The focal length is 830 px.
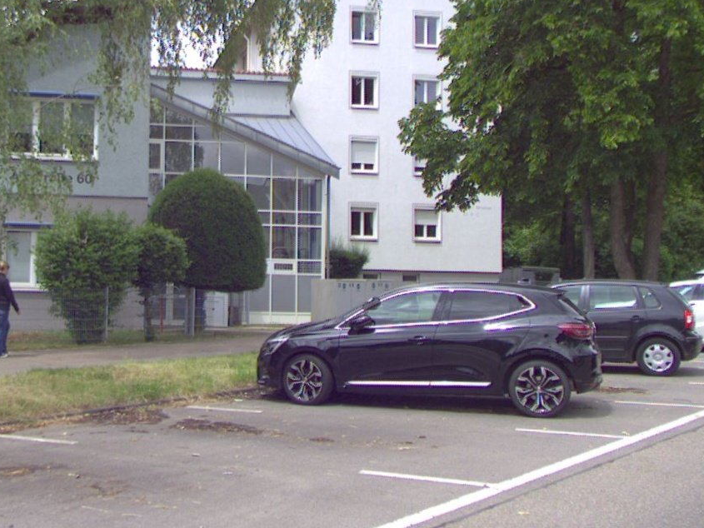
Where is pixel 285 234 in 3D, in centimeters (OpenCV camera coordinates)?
(-252, -107, 3139)

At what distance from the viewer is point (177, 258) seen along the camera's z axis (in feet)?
57.9

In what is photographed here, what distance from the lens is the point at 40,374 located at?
10.2 metres

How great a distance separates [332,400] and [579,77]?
1409 cm

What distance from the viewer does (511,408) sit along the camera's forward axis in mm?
9771

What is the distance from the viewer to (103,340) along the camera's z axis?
660 inches

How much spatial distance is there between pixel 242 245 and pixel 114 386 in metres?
9.96

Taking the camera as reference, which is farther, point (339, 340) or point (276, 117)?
point (276, 117)

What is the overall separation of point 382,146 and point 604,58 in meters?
12.4

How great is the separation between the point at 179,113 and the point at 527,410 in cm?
1980

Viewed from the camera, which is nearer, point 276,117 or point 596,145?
point 596,145

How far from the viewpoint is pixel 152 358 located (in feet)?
44.4

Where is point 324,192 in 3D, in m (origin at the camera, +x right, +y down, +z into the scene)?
(-0.96, -2.28, 27.91)

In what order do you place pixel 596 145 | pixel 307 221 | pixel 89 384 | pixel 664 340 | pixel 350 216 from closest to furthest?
pixel 89 384, pixel 664 340, pixel 596 145, pixel 307 221, pixel 350 216

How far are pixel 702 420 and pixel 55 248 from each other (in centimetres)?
1159

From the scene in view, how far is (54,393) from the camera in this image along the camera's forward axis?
909 cm

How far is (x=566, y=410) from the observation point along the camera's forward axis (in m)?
9.73

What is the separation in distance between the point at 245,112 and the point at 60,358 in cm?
2046

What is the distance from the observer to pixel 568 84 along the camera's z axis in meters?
23.5

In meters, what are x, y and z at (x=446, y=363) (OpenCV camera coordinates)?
(1.02, 1.08, 9.79)

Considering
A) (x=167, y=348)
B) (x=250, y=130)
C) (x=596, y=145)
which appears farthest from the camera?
(x=250, y=130)

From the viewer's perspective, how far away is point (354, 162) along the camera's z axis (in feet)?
126

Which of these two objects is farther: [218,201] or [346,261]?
[346,261]
